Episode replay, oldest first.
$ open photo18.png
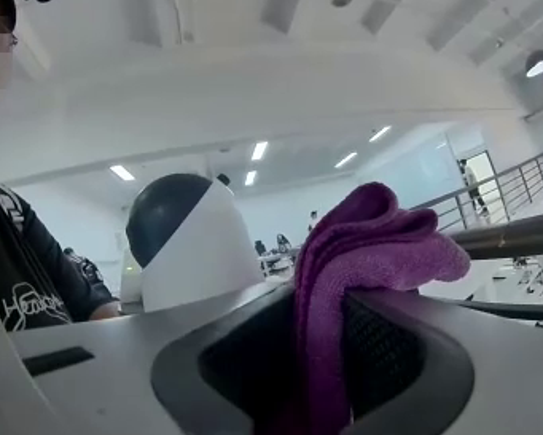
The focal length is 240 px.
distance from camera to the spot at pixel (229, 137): 8 ft
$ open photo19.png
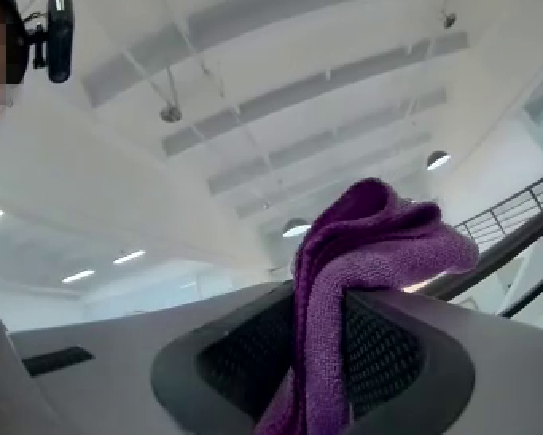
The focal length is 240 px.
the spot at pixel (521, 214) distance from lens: 12 ft
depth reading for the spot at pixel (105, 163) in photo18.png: 8 ft
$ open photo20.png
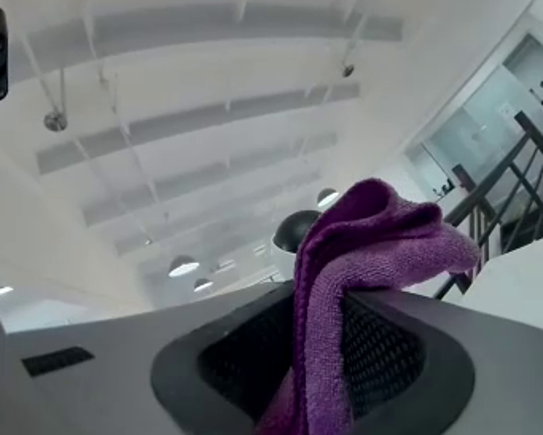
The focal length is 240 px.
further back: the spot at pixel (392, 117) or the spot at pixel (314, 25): the spot at pixel (392, 117)
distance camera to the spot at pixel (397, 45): 11 ft
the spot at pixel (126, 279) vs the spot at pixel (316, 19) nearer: the spot at pixel (316, 19)
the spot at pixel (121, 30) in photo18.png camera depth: 7 ft
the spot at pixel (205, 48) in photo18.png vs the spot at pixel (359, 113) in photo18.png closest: the spot at pixel (205, 48) in photo18.png
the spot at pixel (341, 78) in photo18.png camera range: 9 ft
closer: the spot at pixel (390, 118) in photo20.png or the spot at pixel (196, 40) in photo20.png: the spot at pixel (196, 40) in photo20.png
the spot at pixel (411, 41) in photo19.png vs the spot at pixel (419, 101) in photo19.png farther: the spot at pixel (419, 101) in photo19.png
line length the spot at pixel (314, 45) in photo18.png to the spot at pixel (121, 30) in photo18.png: 8 ft
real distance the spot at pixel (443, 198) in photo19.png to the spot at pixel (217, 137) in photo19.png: 24 ft
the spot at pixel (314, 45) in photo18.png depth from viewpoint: 9 ft
